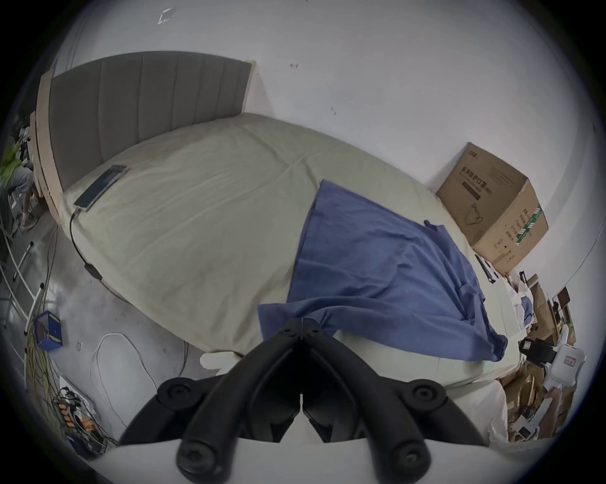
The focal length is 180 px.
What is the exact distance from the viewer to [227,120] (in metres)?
0.69

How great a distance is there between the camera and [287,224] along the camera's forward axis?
30.7 centimetres

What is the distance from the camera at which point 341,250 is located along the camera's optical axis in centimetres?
30.2

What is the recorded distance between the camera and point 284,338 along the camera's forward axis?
0.08 m

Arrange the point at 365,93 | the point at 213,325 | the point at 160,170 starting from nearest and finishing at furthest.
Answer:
the point at 213,325 → the point at 160,170 → the point at 365,93

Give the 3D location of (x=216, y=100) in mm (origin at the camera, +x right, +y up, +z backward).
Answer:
(-434, 714, -636)

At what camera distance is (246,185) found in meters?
0.35

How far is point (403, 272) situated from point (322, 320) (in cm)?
20.4

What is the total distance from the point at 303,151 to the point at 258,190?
1.139 ft

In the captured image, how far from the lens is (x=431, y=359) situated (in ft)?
0.67

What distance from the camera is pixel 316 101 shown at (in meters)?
0.89

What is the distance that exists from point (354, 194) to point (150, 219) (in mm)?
467

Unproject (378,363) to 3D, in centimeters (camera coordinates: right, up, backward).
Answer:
(9.8, -15.7, -18.6)

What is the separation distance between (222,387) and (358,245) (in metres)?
0.31

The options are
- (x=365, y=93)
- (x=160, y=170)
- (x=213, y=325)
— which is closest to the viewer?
(x=213, y=325)

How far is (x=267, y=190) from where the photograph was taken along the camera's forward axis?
35.9 cm

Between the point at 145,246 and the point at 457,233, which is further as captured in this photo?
the point at 457,233

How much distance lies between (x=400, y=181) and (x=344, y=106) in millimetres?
586

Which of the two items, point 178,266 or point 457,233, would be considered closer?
point 178,266

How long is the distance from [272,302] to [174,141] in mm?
577

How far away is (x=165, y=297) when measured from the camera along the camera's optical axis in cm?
16.5

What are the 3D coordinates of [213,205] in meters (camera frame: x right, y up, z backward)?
(-0.157, 0.065, -0.285)

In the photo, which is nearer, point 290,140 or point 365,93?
point 290,140
